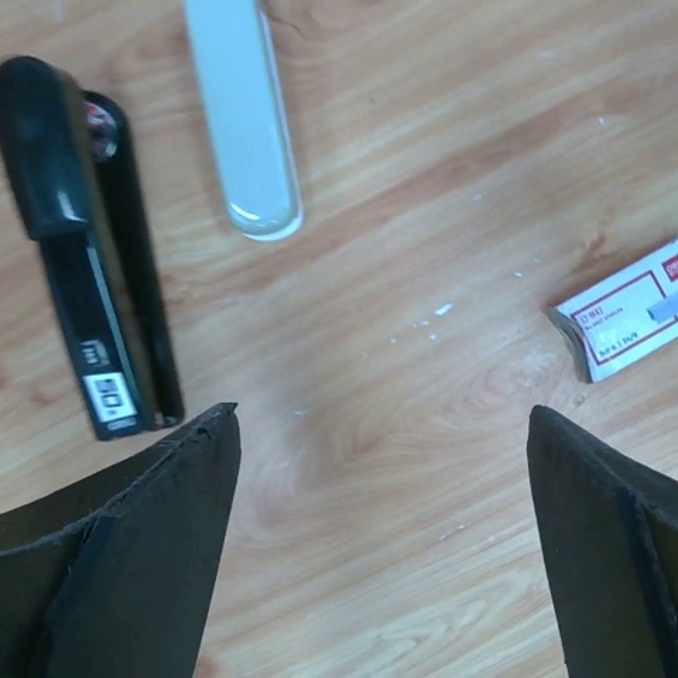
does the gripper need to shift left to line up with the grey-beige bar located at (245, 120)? Yes
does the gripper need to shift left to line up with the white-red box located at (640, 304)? No
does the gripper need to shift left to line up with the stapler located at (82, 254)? Yes
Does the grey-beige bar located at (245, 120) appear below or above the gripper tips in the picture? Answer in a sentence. In the picture, the grey-beige bar located at (245, 120) is above the gripper tips.
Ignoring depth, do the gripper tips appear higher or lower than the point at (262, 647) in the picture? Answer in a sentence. In the picture, the gripper tips appear higher than the point at (262, 647).
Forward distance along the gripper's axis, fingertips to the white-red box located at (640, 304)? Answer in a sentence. The white-red box located at (640, 304) is 10.5 cm ahead.
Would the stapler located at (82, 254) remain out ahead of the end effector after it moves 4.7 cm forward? Yes
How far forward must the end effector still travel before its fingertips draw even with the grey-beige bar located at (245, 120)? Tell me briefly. About 13.2 cm.
